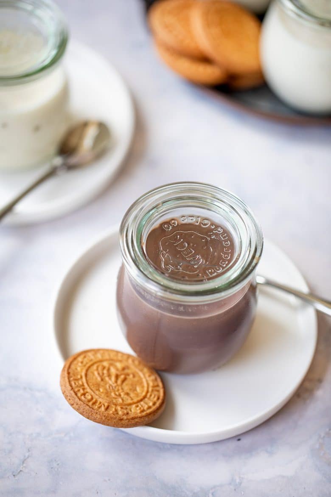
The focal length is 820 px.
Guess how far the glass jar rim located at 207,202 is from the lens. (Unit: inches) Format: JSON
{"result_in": 16.2}

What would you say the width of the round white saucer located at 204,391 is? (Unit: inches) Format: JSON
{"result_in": 5.5}

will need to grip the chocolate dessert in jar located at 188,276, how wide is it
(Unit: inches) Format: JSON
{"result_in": 2.6}

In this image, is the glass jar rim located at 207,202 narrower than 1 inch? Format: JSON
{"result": false}

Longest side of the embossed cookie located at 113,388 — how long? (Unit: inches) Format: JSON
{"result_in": 2.1}

